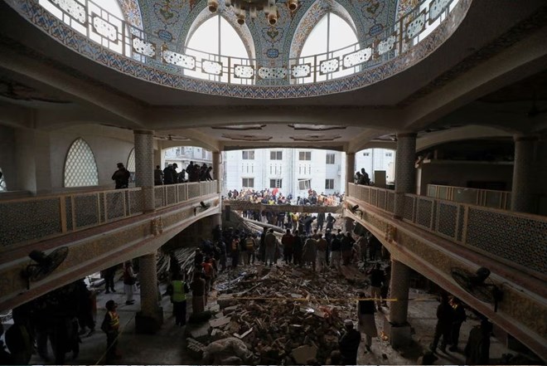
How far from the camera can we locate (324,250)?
11672 mm

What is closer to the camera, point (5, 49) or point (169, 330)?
point (5, 49)

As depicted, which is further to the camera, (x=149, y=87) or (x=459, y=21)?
(x=149, y=87)

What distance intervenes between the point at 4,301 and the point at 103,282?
26.2 ft

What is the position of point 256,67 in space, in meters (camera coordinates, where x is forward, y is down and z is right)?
(7.73, -3.17, -0.47)

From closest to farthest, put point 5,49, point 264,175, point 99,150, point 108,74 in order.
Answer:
point 5,49
point 108,74
point 99,150
point 264,175

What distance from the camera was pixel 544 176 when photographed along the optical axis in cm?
1080

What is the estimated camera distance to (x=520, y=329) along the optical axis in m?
3.21

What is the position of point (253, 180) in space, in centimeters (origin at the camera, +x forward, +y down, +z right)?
(3084, -27, -223)

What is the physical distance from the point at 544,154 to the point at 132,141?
18.2m

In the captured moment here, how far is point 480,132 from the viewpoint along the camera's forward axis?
10555mm

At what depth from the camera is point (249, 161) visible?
30.7 meters

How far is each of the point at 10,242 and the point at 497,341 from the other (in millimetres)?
10618

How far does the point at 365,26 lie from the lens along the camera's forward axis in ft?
24.4

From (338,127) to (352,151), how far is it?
5.02 m

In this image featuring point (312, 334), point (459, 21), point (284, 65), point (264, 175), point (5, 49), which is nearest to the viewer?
point (459, 21)

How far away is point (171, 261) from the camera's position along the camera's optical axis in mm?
10461

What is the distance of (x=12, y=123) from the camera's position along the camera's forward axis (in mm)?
8734

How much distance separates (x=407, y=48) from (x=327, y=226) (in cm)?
1418

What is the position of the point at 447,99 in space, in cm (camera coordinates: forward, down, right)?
(578, -172, 358)

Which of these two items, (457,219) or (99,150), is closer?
(457,219)

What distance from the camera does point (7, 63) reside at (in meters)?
4.46

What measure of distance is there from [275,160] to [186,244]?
55.0 ft
